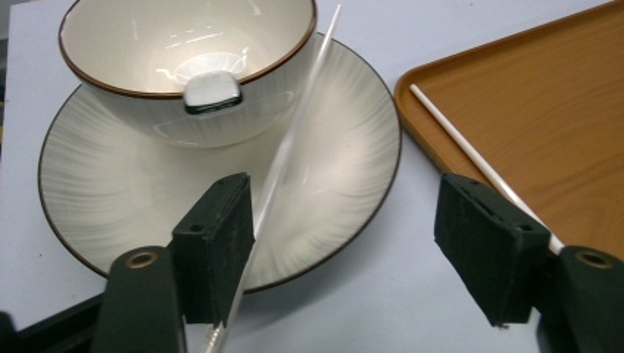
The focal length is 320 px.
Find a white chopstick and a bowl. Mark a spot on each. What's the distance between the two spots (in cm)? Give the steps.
White chopstick: at (455, 137), depth ~ 19.3 cm
Bowl: at (193, 65), depth ~ 18.6 cm
Difference in the image plane ~ 16.2 cm
Depth difference = 19.3 - 18.6 = 0.7 cm
Total distance = sqrt(difference in the image plane**2 + depth difference**2) = sqrt(16.2**2 + 0.7**2) = 16.2 cm
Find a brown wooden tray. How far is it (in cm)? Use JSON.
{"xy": [527, 91], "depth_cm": 22.0}
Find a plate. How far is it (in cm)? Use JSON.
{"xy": [122, 181], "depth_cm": 17.0}
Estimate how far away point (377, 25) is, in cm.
26.4
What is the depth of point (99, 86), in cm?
11.8
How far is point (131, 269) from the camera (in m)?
0.063
